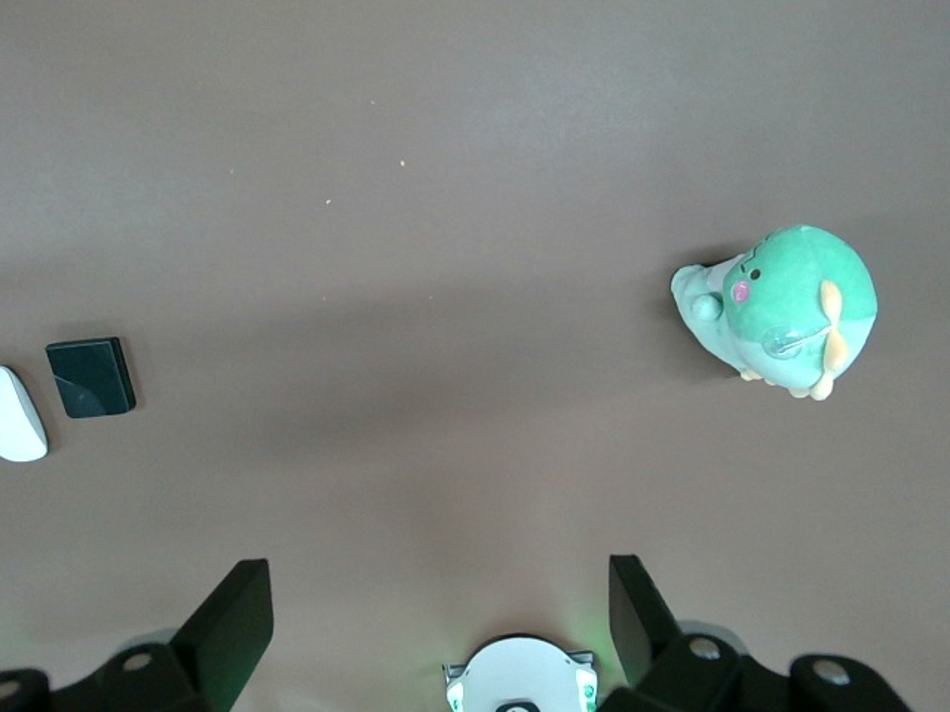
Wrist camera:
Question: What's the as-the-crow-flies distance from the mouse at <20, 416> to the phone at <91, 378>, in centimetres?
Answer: Around 10.1cm.

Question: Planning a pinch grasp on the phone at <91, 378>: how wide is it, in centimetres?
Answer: Around 7.8cm.

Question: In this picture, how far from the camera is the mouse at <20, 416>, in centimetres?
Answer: Around 62.2cm.

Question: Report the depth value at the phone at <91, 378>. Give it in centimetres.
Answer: Around 60.4cm.

